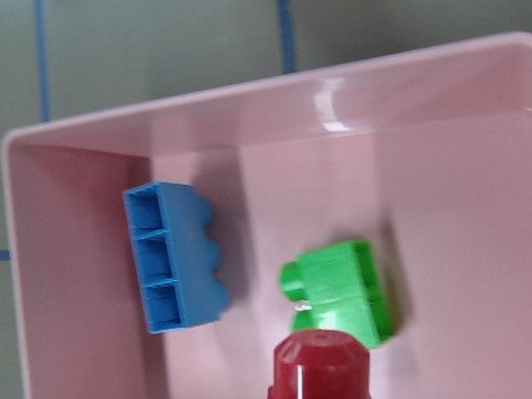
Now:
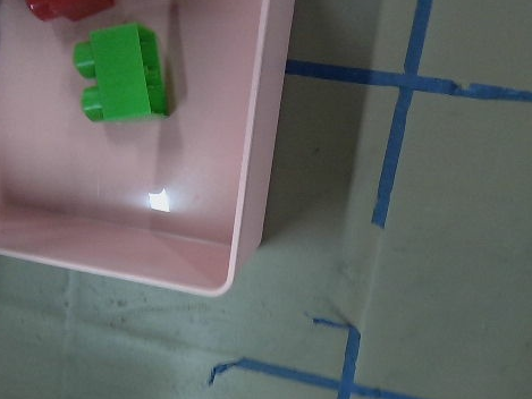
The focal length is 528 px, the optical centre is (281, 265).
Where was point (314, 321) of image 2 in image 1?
out of view
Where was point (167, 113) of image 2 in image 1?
[393, 333]
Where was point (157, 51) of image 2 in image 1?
[373, 263]
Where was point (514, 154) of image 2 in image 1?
out of view
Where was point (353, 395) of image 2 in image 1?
out of view
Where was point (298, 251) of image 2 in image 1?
out of view
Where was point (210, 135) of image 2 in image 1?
[456, 355]
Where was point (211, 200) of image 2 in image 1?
out of view
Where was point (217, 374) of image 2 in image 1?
out of view
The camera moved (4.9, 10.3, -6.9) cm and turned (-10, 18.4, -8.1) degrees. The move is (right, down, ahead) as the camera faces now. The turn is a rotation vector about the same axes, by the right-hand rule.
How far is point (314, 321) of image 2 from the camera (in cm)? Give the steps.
Same point in image 1: out of view, so can't triangulate
Depth by eye ≈ 42.1 cm
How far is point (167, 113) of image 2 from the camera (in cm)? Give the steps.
Same point in image 1: (393, 333)
Lens distortion: small
Without the rotation = (393, 333) rotated by (10, -18.4, 8.1) degrees = (218, 242)
Shift in y = 242 − 113 = 129 px
Pixels from centre = 242 − 265 = -23 px
Depth = (focal length × move down − pixels from centre × move ahead) ÷ shift = (528 × 10.3 − (-23) × (-6.9)) ÷ 129 = (5438.4 − 158.7) ÷ 129 = 5279.7 ÷ 129 = 40.9 cm
